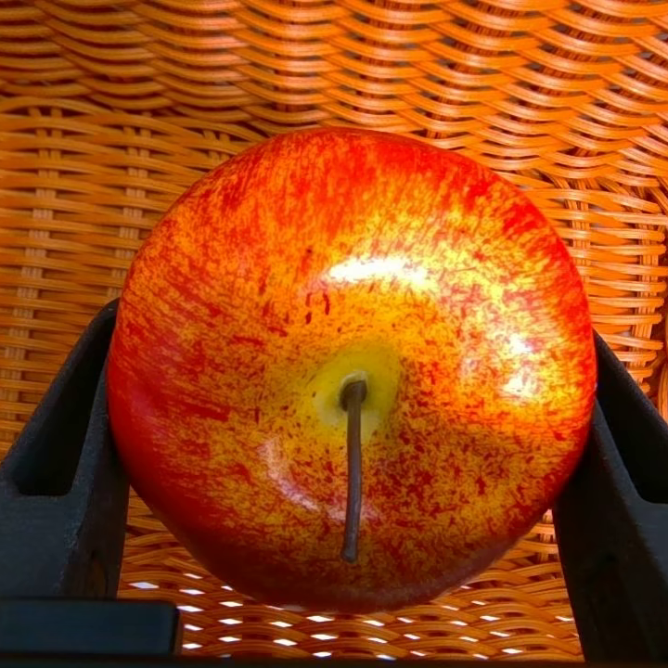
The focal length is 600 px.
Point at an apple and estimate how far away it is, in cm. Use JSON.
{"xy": [352, 270], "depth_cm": 7.4}
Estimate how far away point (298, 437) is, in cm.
7.7
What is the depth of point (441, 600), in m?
0.166
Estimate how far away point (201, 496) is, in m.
0.080
